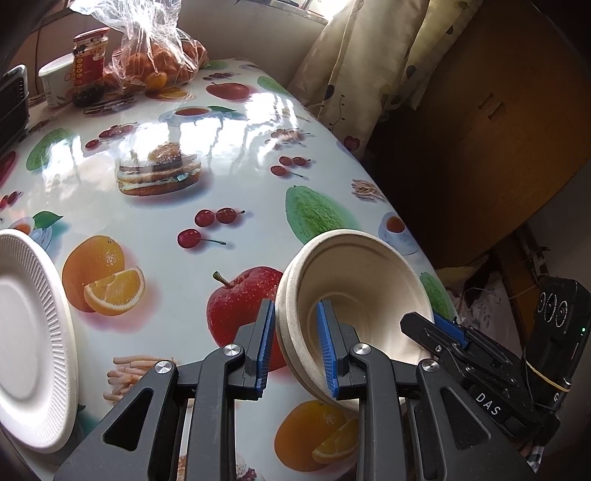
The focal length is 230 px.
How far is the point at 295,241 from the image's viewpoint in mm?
223

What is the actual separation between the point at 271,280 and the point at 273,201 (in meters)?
0.090

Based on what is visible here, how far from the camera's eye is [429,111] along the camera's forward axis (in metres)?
0.685

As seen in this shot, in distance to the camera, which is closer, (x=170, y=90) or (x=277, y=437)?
(x=277, y=437)

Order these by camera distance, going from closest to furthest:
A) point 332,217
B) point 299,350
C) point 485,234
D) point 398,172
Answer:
point 299,350, point 332,217, point 485,234, point 398,172

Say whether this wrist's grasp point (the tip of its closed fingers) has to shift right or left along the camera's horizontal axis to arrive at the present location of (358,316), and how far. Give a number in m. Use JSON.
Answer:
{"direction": "right", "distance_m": 0.057}

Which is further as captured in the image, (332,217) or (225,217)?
(332,217)

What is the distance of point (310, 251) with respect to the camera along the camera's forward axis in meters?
0.145

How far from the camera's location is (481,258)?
740 millimetres

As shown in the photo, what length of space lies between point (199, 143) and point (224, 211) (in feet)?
0.359

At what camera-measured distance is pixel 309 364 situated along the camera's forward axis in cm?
10.6

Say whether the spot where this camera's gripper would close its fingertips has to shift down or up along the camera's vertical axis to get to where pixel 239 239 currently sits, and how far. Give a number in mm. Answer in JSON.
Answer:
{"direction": "up", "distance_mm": 43}

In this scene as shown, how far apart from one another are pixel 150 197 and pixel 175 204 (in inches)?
1.07

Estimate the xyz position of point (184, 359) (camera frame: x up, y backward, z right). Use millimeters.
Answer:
(-77, -132, -76)

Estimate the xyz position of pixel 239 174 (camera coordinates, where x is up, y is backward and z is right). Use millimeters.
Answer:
(83, -239, -61)

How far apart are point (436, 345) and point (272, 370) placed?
12.2 centimetres

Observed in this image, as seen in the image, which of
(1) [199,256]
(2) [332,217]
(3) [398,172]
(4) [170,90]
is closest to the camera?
(1) [199,256]

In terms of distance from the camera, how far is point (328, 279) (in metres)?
0.173

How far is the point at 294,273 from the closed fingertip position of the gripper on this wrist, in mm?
20

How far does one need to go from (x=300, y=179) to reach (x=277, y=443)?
27.4cm

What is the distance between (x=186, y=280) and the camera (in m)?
0.161

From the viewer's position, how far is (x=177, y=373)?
0.067m

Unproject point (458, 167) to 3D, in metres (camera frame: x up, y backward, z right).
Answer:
(0.312, -0.669, 0.634)

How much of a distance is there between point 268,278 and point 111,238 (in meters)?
0.144

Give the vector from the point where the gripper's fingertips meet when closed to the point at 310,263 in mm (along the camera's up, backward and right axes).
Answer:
(25, -25, 12)

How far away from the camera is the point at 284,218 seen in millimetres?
231

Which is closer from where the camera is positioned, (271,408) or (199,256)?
(271,408)
